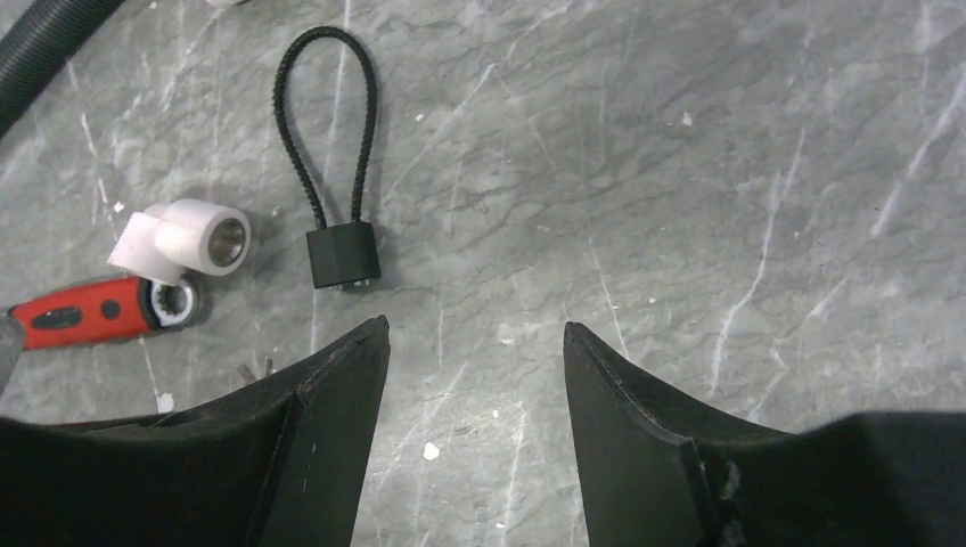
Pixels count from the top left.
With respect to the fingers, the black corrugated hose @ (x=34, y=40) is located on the left.
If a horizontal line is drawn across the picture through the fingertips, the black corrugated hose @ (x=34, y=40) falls above it.
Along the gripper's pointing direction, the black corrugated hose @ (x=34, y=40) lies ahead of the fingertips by 20.3 cm.
